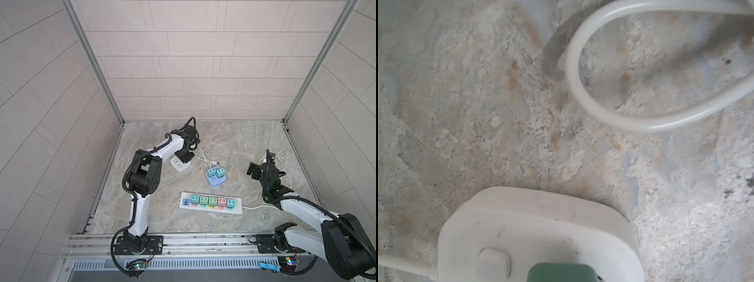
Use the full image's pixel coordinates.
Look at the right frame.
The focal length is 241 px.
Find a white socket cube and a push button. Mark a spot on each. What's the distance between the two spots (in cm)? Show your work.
White socket cube: pixel (538, 222), depth: about 10.2 cm
Push button: pixel (493, 267), depth: about 11.0 cm
Difference in the image plane: about 2.9 cm
Depth difference = 11.0 - 10.2 = 0.8 cm
Total distance = sqrt(difference in the image plane^2 + depth difference^2) = sqrt(2.9^2 + 0.8^2) = 3.0 cm
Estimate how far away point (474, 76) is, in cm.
11.7
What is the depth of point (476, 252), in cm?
11.1
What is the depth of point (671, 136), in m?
0.11
